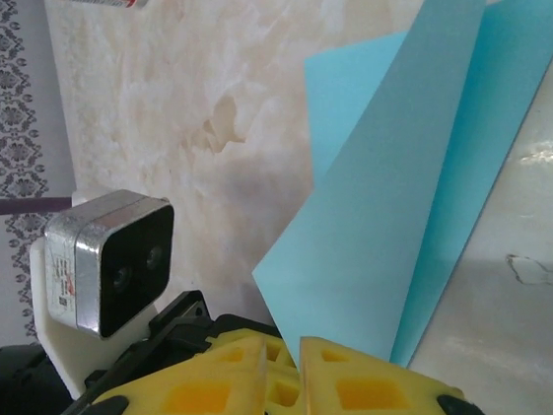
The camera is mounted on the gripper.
camera-to-spot at 527,165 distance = 9.2 centimetres.
measured distance the spot at 552,408 to the spot at 163,240 = 13.4 centimetres.
distance from camera to the spot at 250,74 = 18.1 centimetres.
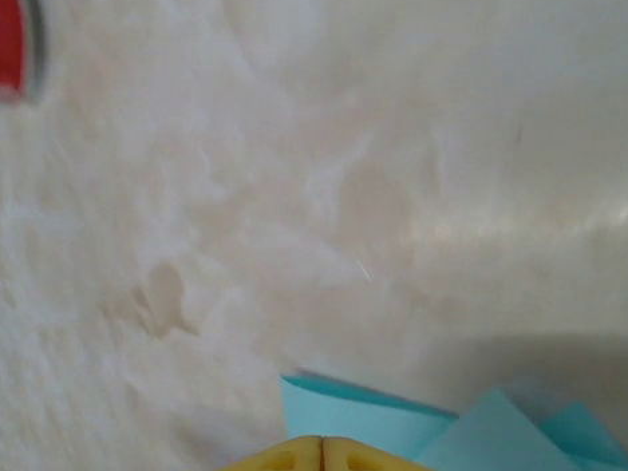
camera-to-spot at 419,257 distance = 11.1 centimetres.
measured distance the spot at 272,167 to the spot at 419,257 = 4.9 centimetres.
distance from camera to the spot at 197,78 = 15.8 centimetres.
